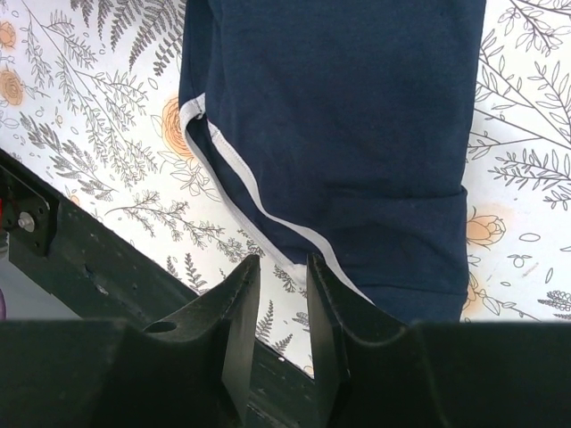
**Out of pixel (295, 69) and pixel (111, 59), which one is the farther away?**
pixel (111, 59)

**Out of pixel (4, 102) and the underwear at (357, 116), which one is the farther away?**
pixel (4, 102)

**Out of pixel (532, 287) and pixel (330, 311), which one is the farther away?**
pixel (532, 287)

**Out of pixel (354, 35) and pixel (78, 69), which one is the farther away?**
pixel (78, 69)

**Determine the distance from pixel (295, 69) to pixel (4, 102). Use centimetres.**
26.9 cm

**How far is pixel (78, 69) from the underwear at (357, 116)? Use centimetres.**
20.7 cm

